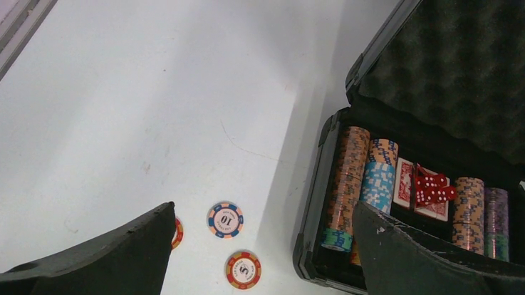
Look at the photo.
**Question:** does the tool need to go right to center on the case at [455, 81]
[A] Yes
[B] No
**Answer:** [A] Yes

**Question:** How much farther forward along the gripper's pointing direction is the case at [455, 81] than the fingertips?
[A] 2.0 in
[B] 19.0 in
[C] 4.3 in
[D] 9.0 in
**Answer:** [D] 9.0 in

